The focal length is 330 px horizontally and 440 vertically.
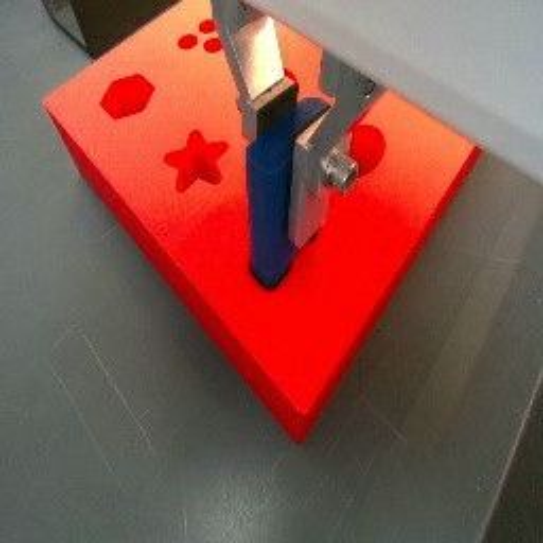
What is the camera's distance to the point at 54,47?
13.05 inches

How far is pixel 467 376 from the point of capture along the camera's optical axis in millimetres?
188

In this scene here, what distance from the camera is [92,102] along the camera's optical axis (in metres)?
0.216

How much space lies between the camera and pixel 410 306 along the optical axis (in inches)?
8.11

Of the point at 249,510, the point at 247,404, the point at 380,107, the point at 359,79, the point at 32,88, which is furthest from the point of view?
the point at 32,88

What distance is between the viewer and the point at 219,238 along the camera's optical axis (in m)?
0.170

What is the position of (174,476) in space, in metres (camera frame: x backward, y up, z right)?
(-0.171, -0.079, -0.047)

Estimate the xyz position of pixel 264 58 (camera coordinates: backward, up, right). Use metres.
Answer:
(-0.123, 0.060, 0.000)

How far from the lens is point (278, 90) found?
5.11 inches

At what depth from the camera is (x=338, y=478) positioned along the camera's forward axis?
169 millimetres

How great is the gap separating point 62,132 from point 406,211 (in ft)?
0.714

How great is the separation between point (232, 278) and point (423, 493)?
12.5 cm

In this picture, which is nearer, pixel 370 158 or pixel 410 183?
pixel 410 183

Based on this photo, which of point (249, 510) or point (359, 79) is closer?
point (359, 79)

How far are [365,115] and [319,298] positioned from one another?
101 mm

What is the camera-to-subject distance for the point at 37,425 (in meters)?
0.183

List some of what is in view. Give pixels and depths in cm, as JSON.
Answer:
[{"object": "hexagon", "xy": [130, 94], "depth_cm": 23.4}, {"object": "red board", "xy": [213, 266], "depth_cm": 16.3}]

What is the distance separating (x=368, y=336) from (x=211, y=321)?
0.093m
